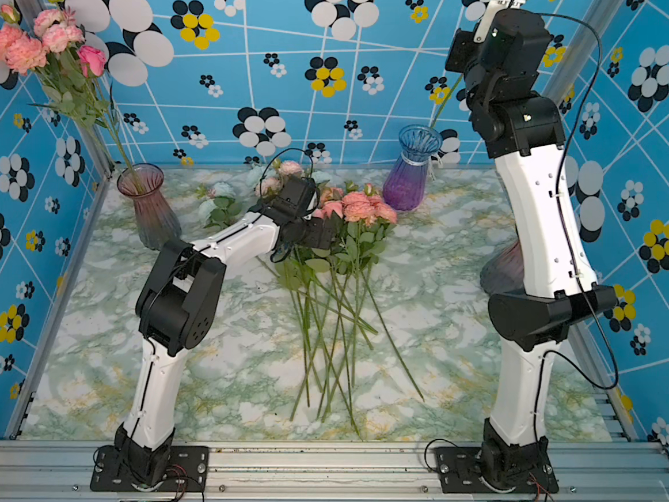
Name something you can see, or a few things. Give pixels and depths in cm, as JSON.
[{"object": "large pink carnation stem", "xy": [17, 51], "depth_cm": 74.5}, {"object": "magenta pink rose stem", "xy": [91, 59], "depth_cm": 79.8}, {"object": "pink grey ribbed glass vase", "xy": [159, 229], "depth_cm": 99.2}, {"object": "aluminium front frame rail", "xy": [35, 487], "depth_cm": 74.6}, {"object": "purple blue ribbed glass vase", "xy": [405, 182], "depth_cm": 119.1}]
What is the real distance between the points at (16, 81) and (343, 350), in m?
0.873
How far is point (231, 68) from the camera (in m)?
1.031
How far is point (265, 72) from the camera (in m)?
1.035
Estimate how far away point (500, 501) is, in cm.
72.5
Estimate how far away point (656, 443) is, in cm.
78.7
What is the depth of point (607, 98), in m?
0.912
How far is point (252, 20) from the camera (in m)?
0.941
